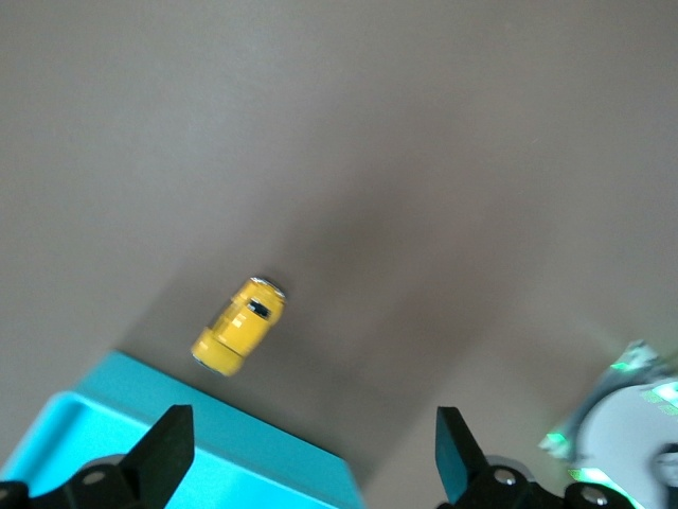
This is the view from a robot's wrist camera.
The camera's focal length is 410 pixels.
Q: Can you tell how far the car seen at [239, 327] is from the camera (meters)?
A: About 0.378 meters.
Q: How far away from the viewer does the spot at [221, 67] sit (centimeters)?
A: Maybe 36.2 centimeters.
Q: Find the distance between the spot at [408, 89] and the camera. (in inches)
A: The spot at [408, 89] sits about 15.6 inches away.
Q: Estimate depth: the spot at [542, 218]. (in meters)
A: Somewhere near 0.460 meters.
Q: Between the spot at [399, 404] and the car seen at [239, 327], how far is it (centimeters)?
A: Just about 22.1 centimeters.
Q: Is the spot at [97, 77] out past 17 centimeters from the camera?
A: Yes
